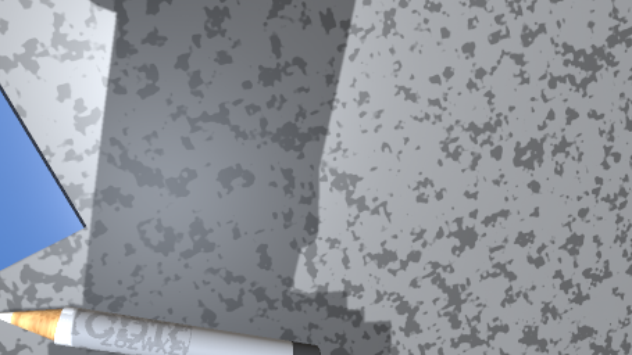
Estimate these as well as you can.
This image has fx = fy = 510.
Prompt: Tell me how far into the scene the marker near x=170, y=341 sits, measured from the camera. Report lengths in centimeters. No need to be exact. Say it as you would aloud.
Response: twenty-one centimetres

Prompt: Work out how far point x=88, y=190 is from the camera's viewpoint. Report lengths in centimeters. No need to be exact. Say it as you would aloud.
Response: twenty-one centimetres

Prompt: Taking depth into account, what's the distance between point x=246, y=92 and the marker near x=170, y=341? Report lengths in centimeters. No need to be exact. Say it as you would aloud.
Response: eleven centimetres

